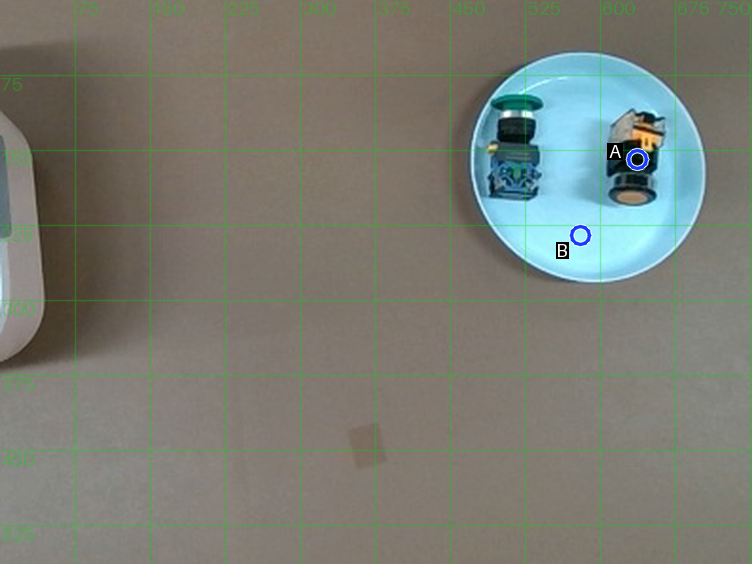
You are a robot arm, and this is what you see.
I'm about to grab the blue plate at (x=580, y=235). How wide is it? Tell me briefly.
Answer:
Somewhere near 18.3 centimetres.
